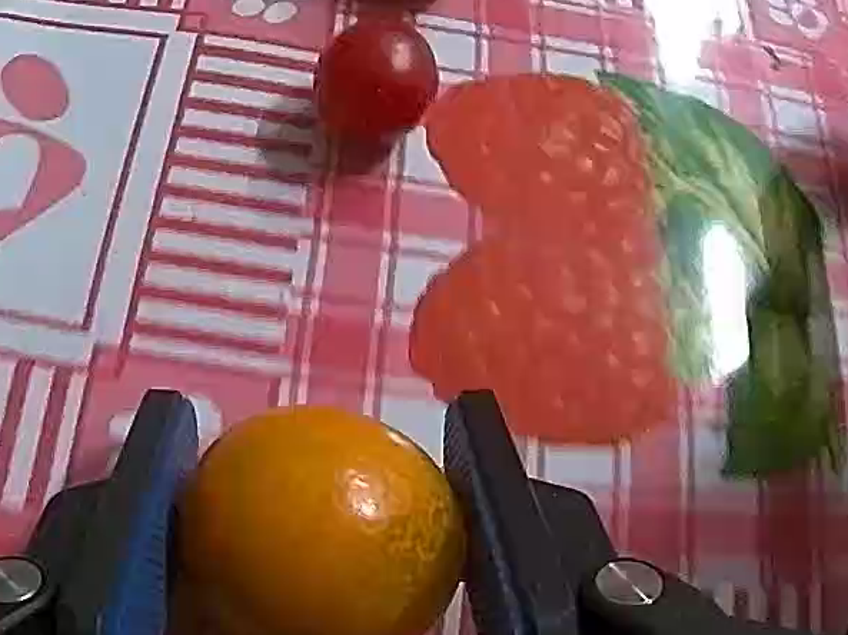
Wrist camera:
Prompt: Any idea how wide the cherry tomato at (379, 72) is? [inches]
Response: It measures about 0.8 in.

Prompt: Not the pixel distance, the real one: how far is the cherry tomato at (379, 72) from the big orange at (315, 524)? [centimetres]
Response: They're about 8.1 cm apart.

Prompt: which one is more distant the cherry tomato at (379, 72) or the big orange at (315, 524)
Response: The more distant is the cherry tomato.

